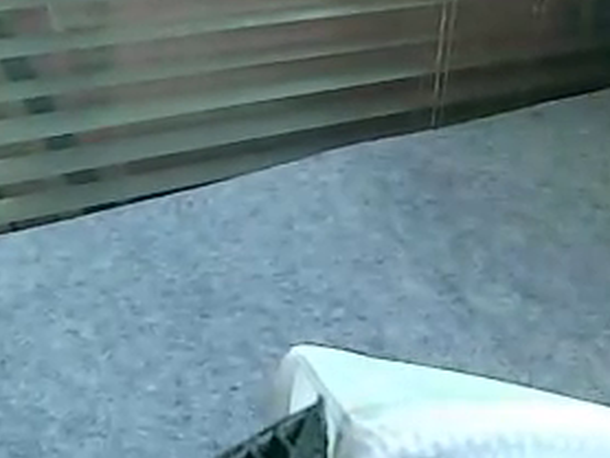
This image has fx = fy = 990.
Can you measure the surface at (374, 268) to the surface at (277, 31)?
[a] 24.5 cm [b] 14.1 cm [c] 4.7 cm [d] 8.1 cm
[b]
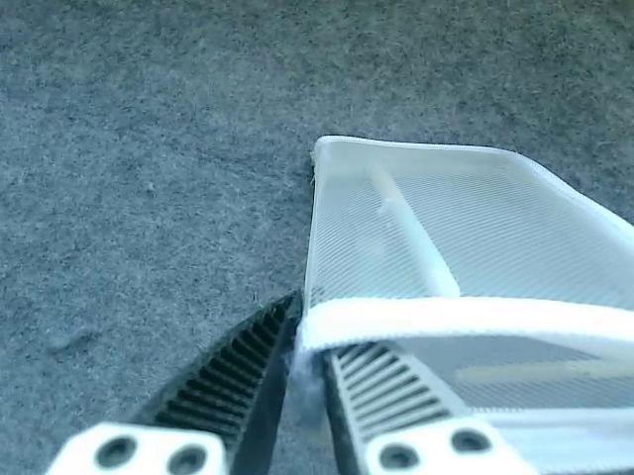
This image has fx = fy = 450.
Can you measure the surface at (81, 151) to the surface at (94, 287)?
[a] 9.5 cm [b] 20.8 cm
[a]
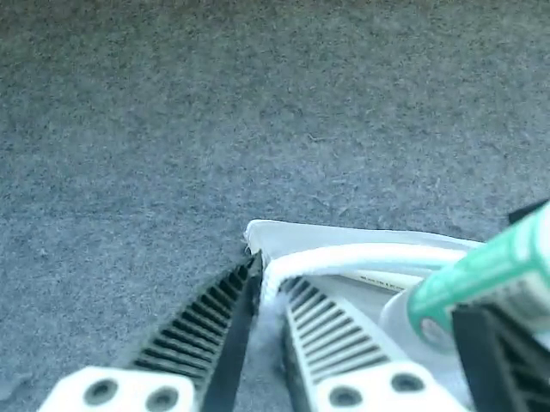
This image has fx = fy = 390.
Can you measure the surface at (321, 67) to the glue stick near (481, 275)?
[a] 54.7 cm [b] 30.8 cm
[b]
